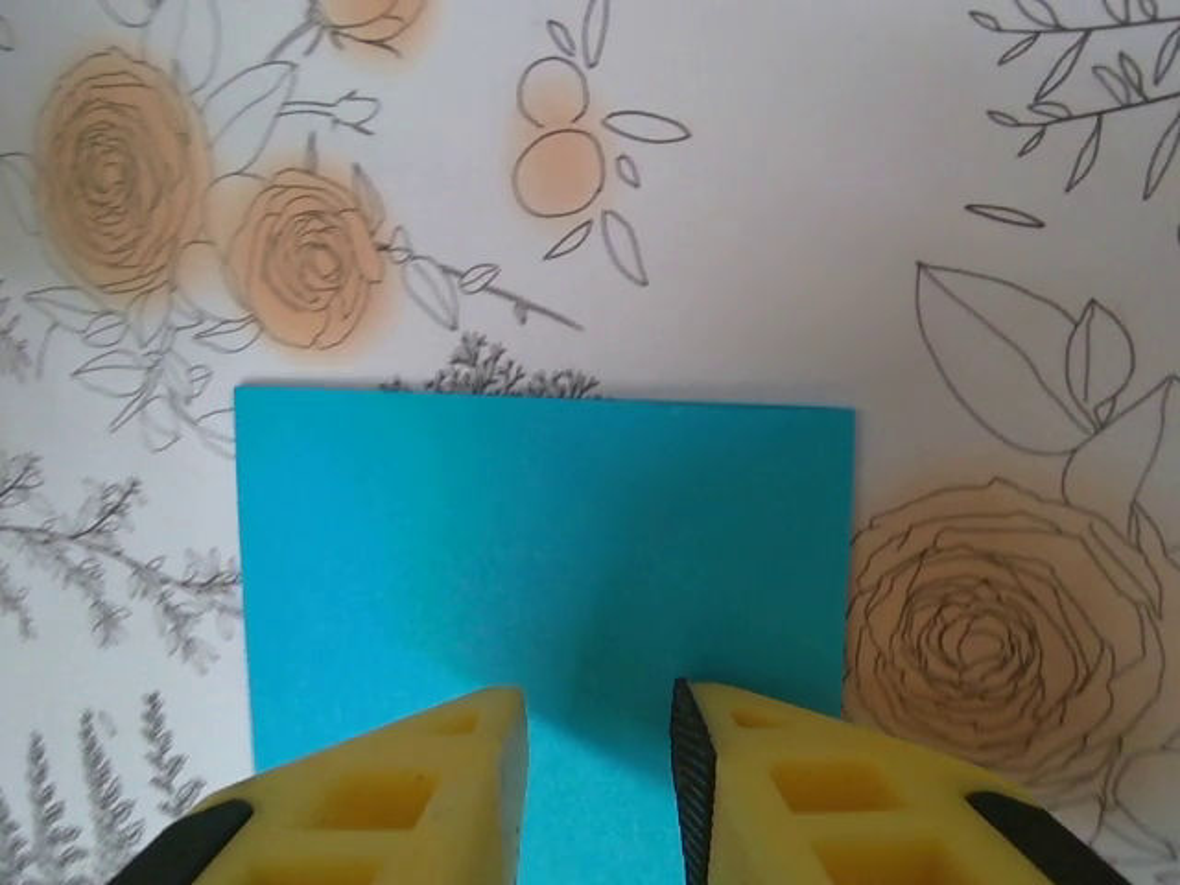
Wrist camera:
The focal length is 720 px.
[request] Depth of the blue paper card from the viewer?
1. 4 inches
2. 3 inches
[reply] 1.
